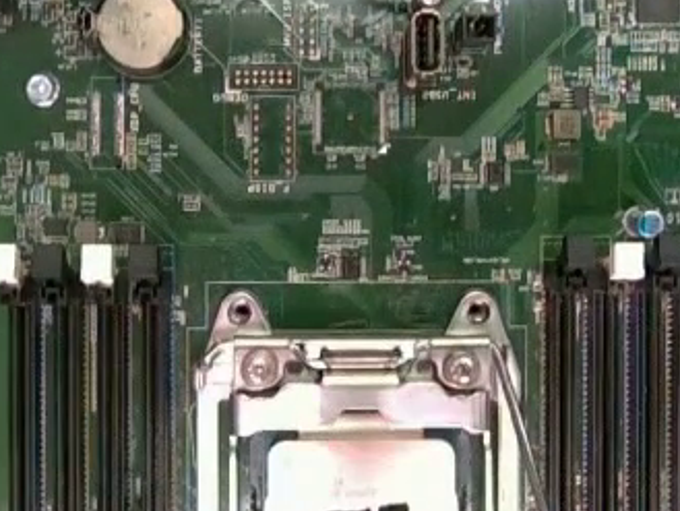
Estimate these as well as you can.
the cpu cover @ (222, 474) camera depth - 19.3 cm
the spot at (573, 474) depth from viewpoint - 19.6 cm
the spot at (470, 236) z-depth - 19.5 cm
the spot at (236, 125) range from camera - 19.2 cm
